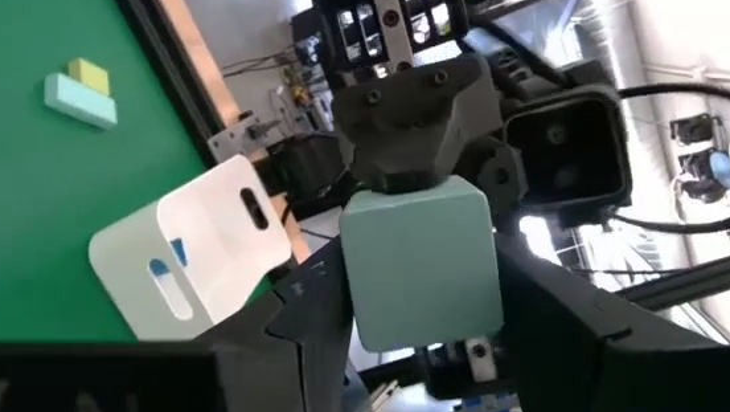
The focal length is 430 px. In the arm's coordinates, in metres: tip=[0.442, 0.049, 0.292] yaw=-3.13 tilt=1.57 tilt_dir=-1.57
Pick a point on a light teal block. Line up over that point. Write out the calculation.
Light teal block: pixel (418, 265)
Going straight down, the gripper lands: left of the image
Error right in the image ≈ -0.008 m (measured in the arm's xy plane; from this camera angle, the point appears right of the landing spot)
Error up in the image ≈ -0.018 m
Image right, in the arm's axes = (cos(yaw), sin(yaw)) = (cos(-3.13), sin(-3.13)) = (-1.000, -0.012)
Image up, in the arm's axes = (-sin(yaw), cos(yaw)) = (0.012, -1.000)
Move = error right × image right + error up × image up = -0.008 × (-1.000, -0.012) + (-0.018) × (0.012, -1.000) = (0.008, 0.018) m
New position = tip + move = (0.442, 0.049) + (0.008, 0.018) = (0.450, 0.067) m
Length of the move = √(0.008² + 0.018²) = 0.01970 m
Already lined up (within 0.02 m)? 0.01970 < 0.02, so yes
